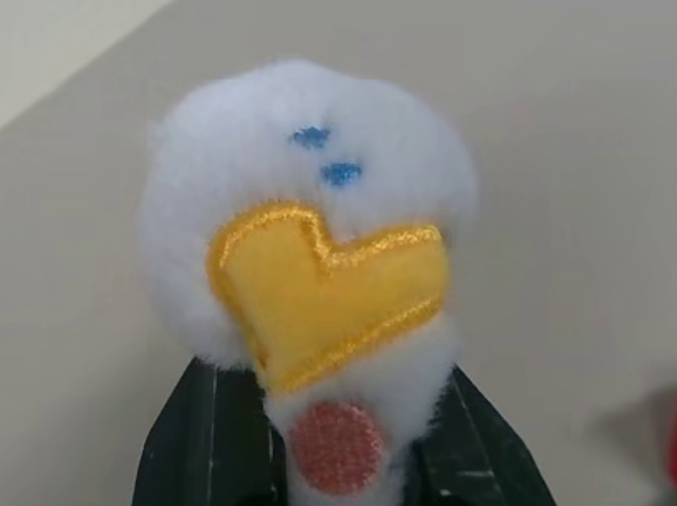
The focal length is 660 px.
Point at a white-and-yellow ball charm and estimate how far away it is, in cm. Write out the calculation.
Pixel: (308, 224)
Opposite edges: (171, 324), (453, 360)
Apparent size = sqrt((453 - 171)**2 + (360 - 324)**2) = 284 px
Physical size ~ 3.0 cm
Depth = focal length * physical size / apparent size = 660 * 3.0 / 284 = 7.0 cm
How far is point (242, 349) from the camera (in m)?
0.071
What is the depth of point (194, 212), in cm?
7.1
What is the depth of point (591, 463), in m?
0.145
